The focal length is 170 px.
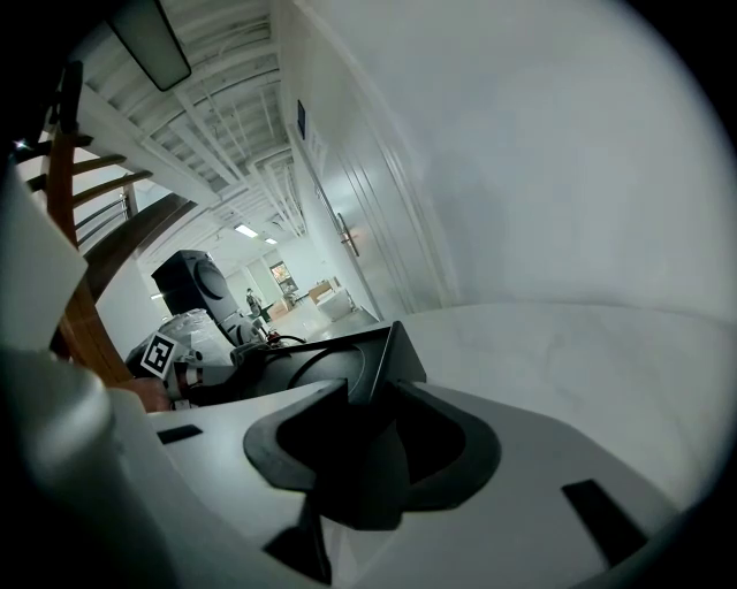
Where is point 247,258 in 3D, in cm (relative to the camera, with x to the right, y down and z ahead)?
(-356.8, -106.1, 433.2)

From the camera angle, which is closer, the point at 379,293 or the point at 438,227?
the point at 438,227

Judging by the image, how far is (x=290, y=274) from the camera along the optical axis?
465.4 centimetres

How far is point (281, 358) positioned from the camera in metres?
0.18

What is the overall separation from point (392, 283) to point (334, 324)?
2887 mm

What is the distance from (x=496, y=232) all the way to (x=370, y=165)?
1.535ft

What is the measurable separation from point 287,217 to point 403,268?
12.974ft

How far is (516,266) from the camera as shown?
0.25 metres

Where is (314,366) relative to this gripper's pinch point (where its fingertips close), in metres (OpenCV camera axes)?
(-0.045, 0.014, 0.045)

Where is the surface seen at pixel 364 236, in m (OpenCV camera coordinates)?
(-0.037, -0.328, 0.941)

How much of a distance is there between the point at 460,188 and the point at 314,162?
1182mm

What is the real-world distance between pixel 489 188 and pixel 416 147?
0.19 meters

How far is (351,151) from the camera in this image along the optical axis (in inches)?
21.68

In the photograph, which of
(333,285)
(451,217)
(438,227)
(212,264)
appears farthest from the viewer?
(333,285)

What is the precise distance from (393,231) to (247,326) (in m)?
2.25

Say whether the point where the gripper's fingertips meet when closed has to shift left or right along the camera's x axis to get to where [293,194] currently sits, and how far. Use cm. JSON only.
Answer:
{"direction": "left", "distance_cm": 149.9}

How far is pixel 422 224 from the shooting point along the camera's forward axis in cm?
44.4

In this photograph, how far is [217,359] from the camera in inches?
35.41

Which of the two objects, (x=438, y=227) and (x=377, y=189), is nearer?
(x=438, y=227)

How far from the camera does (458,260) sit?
386 millimetres

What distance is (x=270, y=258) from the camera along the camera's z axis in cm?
455.0

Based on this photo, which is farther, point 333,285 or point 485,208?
point 333,285

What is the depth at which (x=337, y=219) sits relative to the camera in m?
1.25

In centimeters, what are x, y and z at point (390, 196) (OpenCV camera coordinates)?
(6.3, -31.4, 50.6)

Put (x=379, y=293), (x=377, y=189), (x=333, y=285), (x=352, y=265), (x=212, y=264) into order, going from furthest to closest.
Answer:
(x=333, y=285)
(x=212, y=264)
(x=352, y=265)
(x=379, y=293)
(x=377, y=189)

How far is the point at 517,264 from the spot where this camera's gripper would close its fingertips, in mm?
315
